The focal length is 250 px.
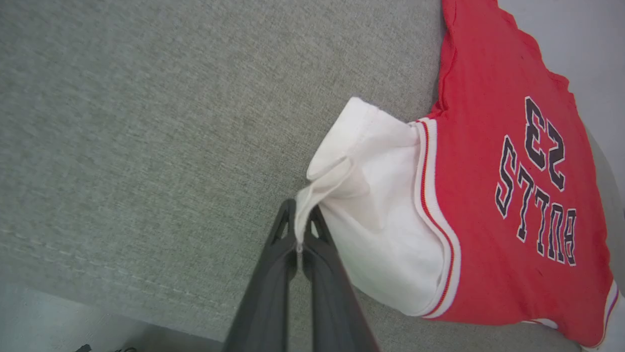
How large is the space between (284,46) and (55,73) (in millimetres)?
106

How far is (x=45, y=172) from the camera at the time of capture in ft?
0.320

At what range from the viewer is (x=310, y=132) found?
0.140m

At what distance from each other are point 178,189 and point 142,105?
0.041 m

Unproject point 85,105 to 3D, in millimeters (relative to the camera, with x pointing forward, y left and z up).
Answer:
(102, 99, 30)

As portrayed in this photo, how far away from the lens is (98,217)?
0.105 m

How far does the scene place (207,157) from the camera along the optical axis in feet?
0.393

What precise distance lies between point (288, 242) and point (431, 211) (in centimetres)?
10.5

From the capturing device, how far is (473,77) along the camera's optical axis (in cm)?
19.6

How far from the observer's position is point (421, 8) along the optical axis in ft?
0.655

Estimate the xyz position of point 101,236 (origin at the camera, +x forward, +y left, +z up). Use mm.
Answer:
(106, 93, -27)

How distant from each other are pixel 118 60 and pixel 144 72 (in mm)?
12

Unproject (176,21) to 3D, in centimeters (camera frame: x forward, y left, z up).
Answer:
(11.7, 6.7, 7.6)

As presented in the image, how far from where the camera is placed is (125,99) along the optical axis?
0.353 ft

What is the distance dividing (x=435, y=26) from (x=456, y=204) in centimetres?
14.9

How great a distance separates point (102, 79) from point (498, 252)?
0.253 metres

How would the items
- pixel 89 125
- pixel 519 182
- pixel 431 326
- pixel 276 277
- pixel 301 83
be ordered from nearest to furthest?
pixel 276 277 < pixel 89 125 < pixel 301 83 < pixel 431 326 < pixel 519 182

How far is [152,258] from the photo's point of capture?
11.3 cm

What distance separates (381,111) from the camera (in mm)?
147

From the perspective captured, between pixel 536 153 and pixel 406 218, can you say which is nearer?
pixel 406 218

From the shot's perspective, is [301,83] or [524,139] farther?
[524,139]

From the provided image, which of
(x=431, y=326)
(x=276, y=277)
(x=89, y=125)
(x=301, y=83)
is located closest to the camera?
(x=276, y=277)

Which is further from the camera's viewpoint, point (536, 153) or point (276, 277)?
point (536, 153)
